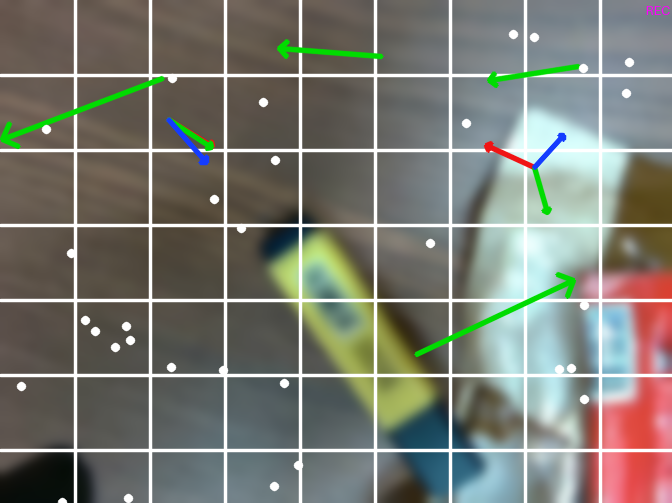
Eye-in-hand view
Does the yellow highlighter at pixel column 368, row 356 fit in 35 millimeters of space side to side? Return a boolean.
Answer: True
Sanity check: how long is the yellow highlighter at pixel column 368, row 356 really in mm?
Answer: 117 millimeters.
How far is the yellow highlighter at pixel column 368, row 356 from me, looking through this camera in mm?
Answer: 207 millimeters.
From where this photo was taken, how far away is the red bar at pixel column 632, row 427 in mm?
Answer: 190 millimeters.
